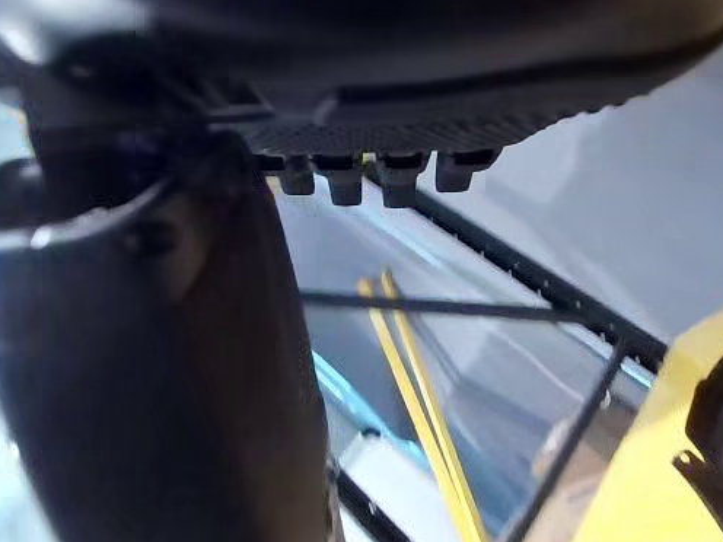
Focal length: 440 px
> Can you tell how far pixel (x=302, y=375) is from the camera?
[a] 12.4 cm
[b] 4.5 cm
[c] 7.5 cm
c
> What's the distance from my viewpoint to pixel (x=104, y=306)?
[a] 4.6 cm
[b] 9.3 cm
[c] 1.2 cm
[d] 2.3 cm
a
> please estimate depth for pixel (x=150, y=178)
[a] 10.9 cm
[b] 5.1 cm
b
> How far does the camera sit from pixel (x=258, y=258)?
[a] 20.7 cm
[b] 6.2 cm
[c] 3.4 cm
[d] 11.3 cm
b
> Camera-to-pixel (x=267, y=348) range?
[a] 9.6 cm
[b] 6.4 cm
b
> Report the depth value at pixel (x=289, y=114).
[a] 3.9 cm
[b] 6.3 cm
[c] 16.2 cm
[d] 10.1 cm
b
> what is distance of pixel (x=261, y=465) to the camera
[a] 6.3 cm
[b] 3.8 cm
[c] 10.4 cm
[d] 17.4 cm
a
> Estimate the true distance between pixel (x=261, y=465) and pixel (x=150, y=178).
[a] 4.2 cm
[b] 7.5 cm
a
